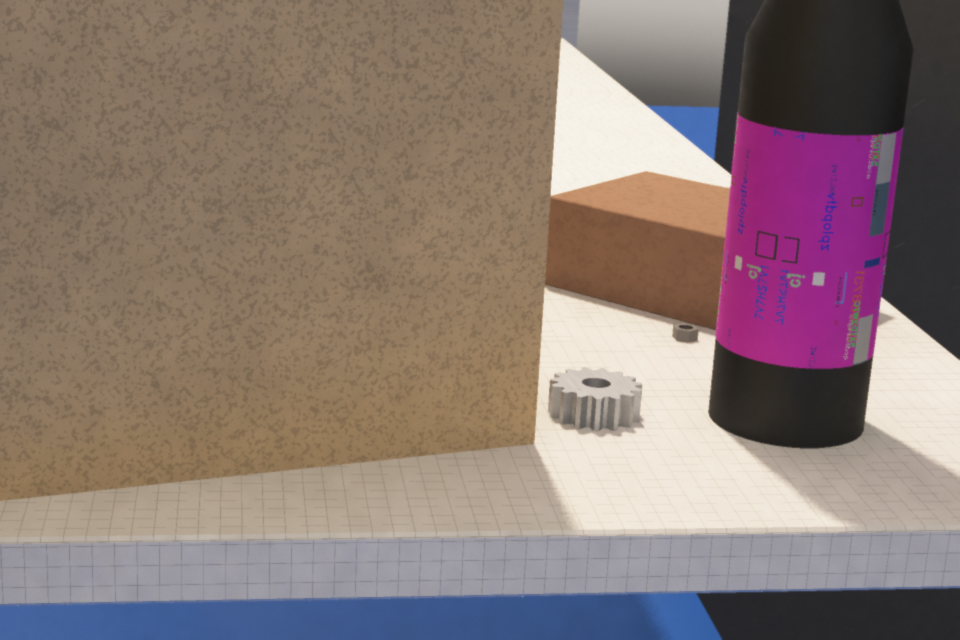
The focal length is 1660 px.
* **dist point <285, 637> to point <43, 261> (meters):** 1.44
* **camera depth of the nut at <685, 332> (meters):** 0.92
* **the gear at <595, 399> depth value (meters):** 0.79
* **sensor-to-point <743, 223> distance (meters):** 0.77
* **point <865, 189> camera distance (meters):** 0.75
* **distant one of point <406, 347>, point <285, 637>:** point <285, 637>
* **point <208, 562> camera distance (meters):** 0.66
* **camera depth of point <180, 209> (meters):** 0.67
